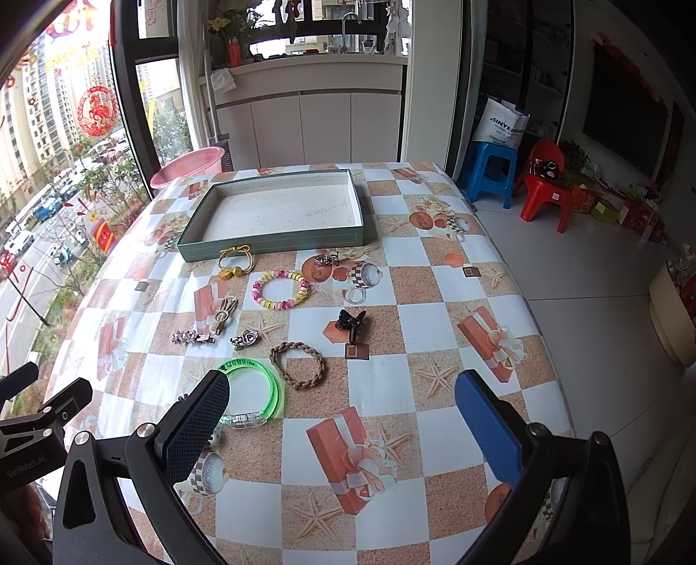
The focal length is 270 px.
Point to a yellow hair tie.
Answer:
(235, 261)

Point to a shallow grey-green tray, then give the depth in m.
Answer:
[279,239], 0.363 m

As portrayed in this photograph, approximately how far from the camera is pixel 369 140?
138.5cm

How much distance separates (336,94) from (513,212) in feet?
4.465

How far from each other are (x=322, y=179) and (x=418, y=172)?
22.9 cm

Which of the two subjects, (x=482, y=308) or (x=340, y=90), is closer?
(x=482, y=308)

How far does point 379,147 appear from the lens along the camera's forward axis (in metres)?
1.423

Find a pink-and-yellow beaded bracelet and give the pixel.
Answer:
(281,289)

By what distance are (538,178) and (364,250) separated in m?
1.658

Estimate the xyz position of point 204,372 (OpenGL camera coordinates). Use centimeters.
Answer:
(-15.0, -8.4, -26.0)

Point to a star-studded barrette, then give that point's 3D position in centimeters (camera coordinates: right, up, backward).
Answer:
[192, 337], at (-17.7, -4.8, -28.0)

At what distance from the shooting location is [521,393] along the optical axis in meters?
0.227

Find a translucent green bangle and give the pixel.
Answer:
[257,393]

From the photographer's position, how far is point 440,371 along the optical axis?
0.849 ft

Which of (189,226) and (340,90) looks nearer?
(189,226)

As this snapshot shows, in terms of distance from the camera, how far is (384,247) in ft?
1.259

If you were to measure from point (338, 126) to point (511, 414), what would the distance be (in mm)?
1616

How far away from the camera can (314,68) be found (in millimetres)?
1023

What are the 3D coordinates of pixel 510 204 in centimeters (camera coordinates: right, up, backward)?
(116.7, 63.9, -150.1)

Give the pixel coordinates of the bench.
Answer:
(435,278)

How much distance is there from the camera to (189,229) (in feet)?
1.274

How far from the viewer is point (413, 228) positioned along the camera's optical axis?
41.4 cm

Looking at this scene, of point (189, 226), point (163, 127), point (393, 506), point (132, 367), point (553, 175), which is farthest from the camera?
point (553, 175)
